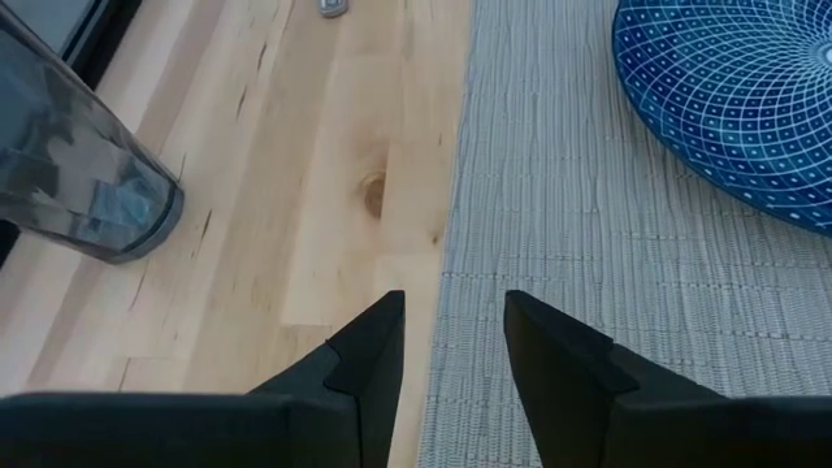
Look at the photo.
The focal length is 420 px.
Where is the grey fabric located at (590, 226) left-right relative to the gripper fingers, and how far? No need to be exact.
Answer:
right by 71 millimetres
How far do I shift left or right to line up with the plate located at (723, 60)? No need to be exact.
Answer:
right by 149 millimetres
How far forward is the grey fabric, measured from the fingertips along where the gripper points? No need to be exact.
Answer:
92 millimetres
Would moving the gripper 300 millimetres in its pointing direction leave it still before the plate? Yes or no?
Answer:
no
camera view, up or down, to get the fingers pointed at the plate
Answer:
up
